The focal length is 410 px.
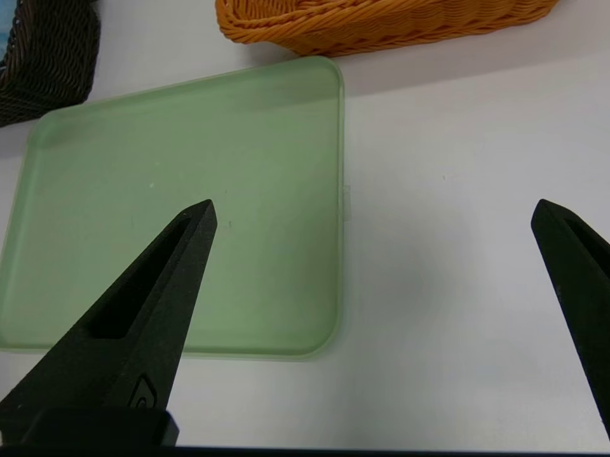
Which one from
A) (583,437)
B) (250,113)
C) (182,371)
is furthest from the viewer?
(250,113)

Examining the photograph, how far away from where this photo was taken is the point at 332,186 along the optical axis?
13.72 inches

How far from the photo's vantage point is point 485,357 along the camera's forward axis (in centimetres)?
27.1

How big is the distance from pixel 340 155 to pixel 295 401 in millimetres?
201

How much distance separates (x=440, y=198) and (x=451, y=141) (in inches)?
1.94

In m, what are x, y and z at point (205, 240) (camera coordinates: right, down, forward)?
(-0.026, 0.003, 0.113)

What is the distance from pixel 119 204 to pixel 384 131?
275 mm

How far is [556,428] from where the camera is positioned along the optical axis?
0.801ft

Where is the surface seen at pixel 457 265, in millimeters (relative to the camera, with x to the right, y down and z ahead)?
(112, 27, 294)

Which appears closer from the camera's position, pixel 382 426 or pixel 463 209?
pixel 382 426

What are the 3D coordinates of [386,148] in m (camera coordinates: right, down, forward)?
(0.069, -0.067, 0.342)

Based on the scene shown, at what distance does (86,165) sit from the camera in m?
0.467

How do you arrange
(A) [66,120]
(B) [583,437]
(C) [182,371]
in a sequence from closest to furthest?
(B) [583,437]
(C) [182,371]
(A) [66,120]

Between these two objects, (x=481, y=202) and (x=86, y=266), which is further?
(x=86, y=266)

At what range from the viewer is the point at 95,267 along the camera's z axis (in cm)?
42.2

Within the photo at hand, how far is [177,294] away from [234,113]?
0.346m

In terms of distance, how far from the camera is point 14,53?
0.403m

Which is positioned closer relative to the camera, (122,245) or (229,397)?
(229,397)

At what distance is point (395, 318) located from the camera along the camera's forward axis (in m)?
0.301

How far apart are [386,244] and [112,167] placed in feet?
1.013

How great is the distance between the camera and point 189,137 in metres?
0.424

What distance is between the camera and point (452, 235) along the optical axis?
0.991 feet

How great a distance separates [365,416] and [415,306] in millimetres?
86
